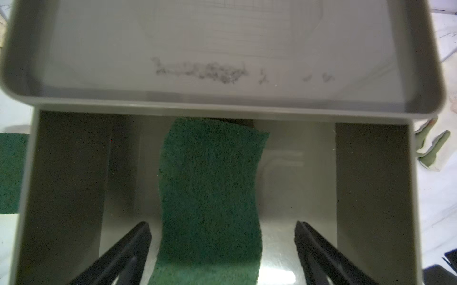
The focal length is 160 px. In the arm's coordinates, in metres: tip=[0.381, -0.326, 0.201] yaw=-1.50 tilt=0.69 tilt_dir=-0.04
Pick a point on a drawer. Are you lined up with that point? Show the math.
Drawer: pixel (67, 184)
Spot straight below the gripper: (223, 225)
Offset right in the image ~ -0.091 m
Offset up in the image ~ 0.027 m
Image right, in the arm's axes = (cos(yaw), sin(yaw)) = (cos(-1.50), sin(-1.50)) = (0.071, -0.997)
Image up, in the arm's axes = (-sin(yaw), cos(yaw)) = (0.997, 0.071)
Move = offset right * image right + offset up * image up = -0.091 * (0.071, -0.997) + 0.027 * (0.997, 0.071) = (0.020, 0.093) m
New position = tip + move = (0.381, -0.326) + (0.020, 0.093) = (0.401, -0.233) m
Distance to move = sqrt(0.020**2 + 0.093**2) = 0.095 m
Lined up (within 0.02 m)? 0.095 >= 0.02, so no
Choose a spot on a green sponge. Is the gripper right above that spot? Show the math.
Green sponge: pixel (210, 184)
Spot straight below the gripper: (223, 225)
Offset right in the image ~ -0.009 m
Offset up in the image ~ 0.025 m
Image right, in the arm's axes = (cos(yaw), sin(yaw)) = (cos(-1.50), sin(-1.50)) = (0.071, -0.997)
Image up, in the arm's axes = (-sin(yaw), cos(yaw)) = (0.997, 0.071)
Move = offset right * image right + offset up * image up = -0.009 * (0.071, -0.997) + 0.025 * (0.997, 0.071) = (0.024, 0.011) m
New position = tip + move = (0.381, -0.326) + (0.024, 0.011) = (0.405, -0.315) m
Distance to move = sqrt(0.024**2 + 0.011**2) = 0.026 m
Lined up (within 0.02 m)? 0.026 >= 0.02, so no
